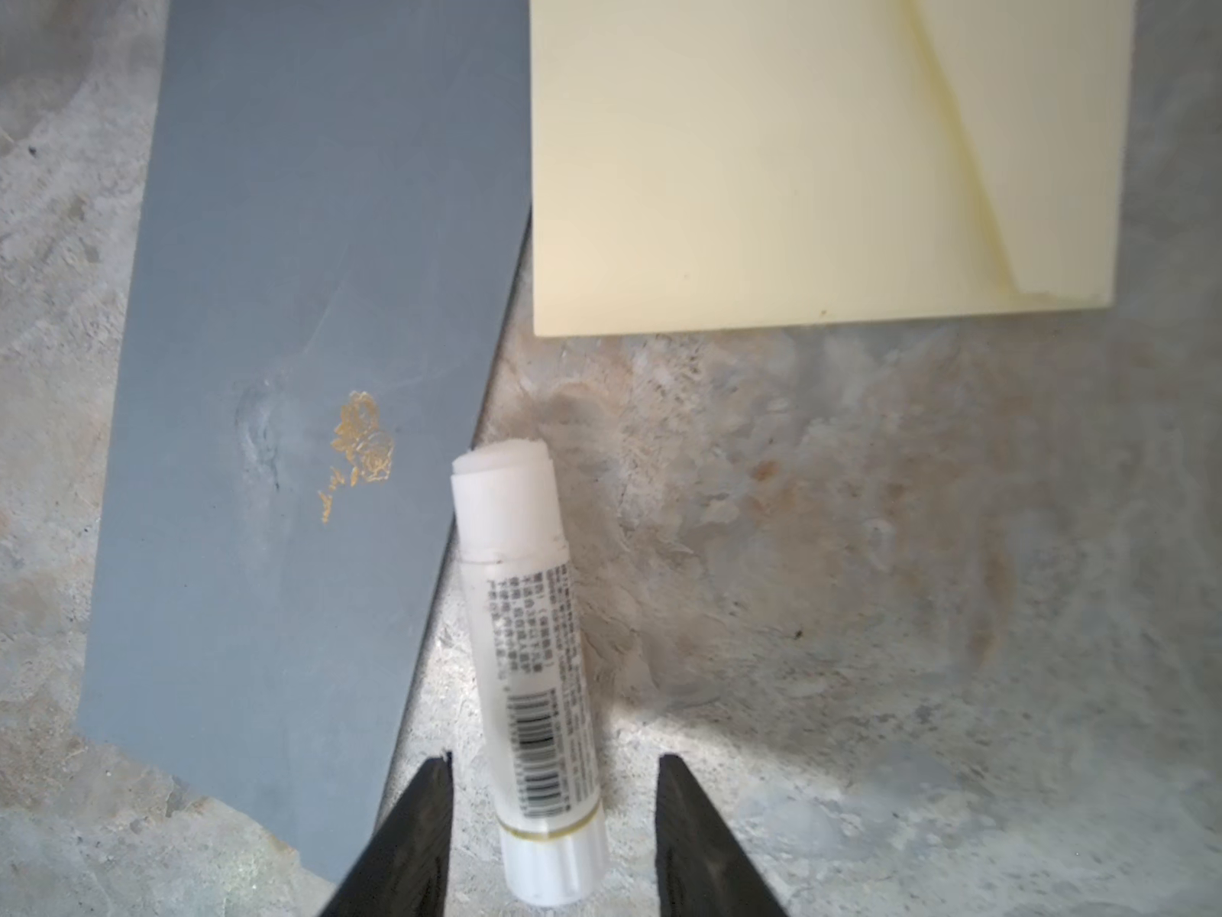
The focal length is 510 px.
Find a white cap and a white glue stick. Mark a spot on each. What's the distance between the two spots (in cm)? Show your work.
White cap: pixel (555, 867), depth ≈ 11.3 cm
White glue stick: pixel (509, 523), depth ≈ 10.9 cm
Offset across the image ≈ 7.1 cm
Depth offset = 11.3 − 10.9 = 0.4 cm
Straight-line distance = √(offset across the image² + depth offset²) = √(7.1² + 0.4²) = 7.1 cm
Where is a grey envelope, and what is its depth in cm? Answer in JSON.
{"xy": [336, 208], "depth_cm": 13.3}
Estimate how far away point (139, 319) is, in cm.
15.2
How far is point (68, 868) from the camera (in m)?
0.19
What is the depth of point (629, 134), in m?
0.11
